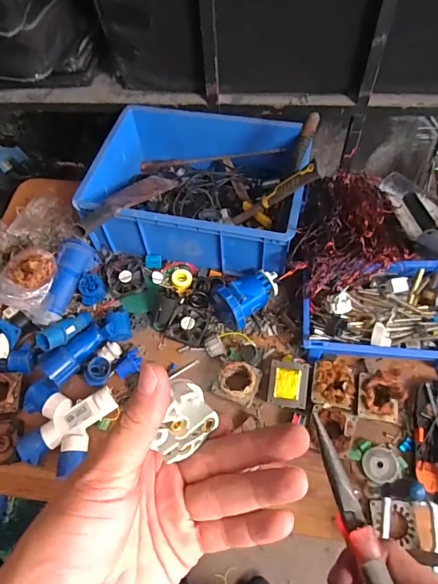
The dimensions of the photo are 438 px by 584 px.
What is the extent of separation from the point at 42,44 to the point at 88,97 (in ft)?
0.503

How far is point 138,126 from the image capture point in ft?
3.789

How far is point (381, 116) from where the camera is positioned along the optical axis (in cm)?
122.8

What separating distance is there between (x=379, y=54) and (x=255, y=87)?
291 millimetres

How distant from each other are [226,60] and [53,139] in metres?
1.264

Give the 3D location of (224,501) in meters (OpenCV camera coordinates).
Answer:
(0.003, 0.098, 0.192)

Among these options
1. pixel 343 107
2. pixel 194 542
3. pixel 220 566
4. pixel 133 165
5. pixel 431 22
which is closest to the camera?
pixel 194 542

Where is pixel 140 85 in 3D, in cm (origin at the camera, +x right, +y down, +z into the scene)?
(-20.4, -53.9, 107.5)

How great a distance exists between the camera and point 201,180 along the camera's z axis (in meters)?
1.057

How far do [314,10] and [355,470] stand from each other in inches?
37.33

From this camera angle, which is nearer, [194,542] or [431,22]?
[194,542]

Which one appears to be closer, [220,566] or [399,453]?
[399,453]

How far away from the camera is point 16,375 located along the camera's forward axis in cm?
84.6

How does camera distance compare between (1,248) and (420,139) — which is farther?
(420,139)

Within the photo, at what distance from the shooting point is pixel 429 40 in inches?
36.12

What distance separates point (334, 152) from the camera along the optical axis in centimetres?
138.7

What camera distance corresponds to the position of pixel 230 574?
1285 mm

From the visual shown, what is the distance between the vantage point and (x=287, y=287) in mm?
954

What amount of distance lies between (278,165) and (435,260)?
44.9 cm

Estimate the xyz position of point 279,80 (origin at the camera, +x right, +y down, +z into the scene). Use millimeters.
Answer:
(149, -525, 1026)

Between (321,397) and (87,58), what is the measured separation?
1025 mm

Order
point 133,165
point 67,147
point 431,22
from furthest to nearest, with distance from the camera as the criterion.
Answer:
point 67,147
point 133,165
point 431,22

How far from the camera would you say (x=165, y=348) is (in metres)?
0.910
